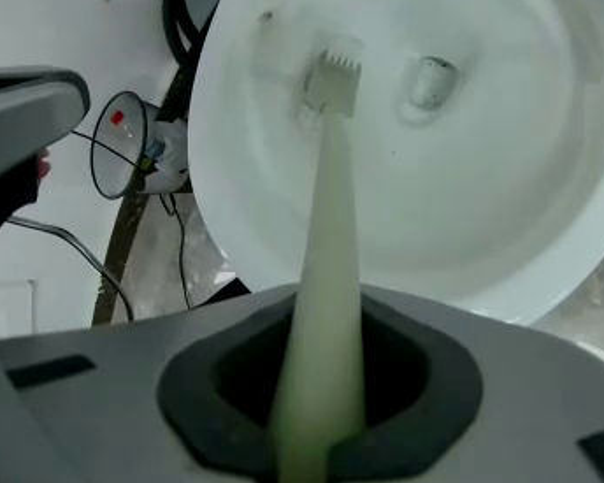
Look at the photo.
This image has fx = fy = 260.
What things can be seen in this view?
A gripper holding a pale long-handled tool, a round basin with a small cylindrical object in it, a bin with rubbish, and some cables.

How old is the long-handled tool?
Can't tell from the photo.

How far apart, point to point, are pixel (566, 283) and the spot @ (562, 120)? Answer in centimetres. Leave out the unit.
14.5

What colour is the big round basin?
The big round basin is white.

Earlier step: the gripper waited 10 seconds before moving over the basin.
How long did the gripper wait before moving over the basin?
10 seconds.

